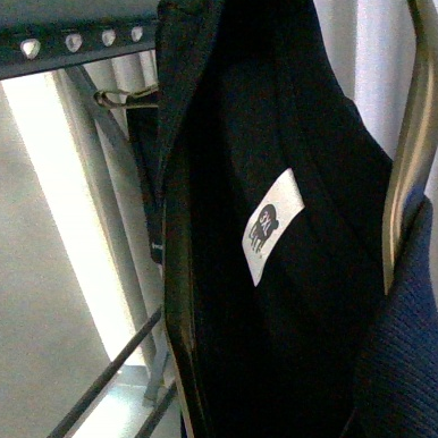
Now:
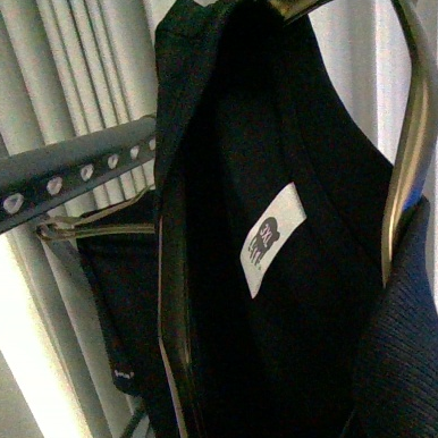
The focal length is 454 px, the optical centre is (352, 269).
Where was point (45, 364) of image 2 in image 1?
[94, 239]
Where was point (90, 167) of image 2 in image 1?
[138, 28]
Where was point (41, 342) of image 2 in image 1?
[91, 217]
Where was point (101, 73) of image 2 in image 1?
out of view
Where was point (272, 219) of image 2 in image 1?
moved
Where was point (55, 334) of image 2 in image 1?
[103, 211]
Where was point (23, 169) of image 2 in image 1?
[80, 12]
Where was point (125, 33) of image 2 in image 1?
out of view
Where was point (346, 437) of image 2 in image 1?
on the gripper
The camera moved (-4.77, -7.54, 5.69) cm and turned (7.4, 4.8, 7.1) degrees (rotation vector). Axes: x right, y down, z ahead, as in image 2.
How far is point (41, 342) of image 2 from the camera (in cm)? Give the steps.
Match in image 1: (91, 217)
Lens distortion: too large to triangulate
Estimated depth ≈ 116.1 cm
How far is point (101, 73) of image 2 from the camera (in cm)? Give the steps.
Match in image 1: out of view, so can't triangulate
Estimated depth ≈ 86.7 cm
